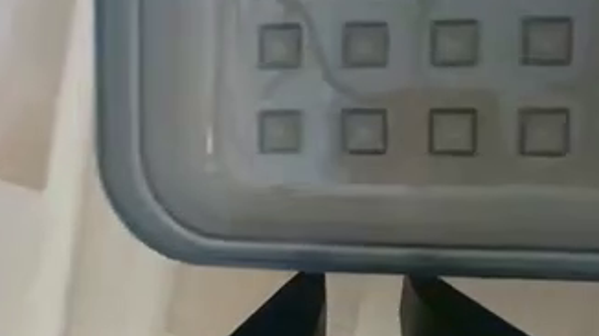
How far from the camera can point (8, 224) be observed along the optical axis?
175 millimetres

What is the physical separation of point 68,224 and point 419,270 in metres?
0.108

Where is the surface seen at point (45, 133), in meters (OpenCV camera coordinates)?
(-0.072, -0.010, 0.169)

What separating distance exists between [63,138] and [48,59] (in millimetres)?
23

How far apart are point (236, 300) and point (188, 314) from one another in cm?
1.5

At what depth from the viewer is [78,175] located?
0.543ft

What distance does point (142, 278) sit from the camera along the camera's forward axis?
0.519 feet

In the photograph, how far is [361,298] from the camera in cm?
13.8

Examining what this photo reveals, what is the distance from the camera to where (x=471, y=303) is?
85 mm

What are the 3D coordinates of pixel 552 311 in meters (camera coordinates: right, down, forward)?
(0.054, 0.031, 0.124)

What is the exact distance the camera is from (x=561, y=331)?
4.87 inches

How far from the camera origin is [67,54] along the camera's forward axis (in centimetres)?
16.6

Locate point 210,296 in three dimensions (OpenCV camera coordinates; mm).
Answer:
(-23, 33, 151)

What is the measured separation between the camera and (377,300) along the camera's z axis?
0.137 metres

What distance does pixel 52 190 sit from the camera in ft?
0.553

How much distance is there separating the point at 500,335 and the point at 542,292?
5.8 centimetres
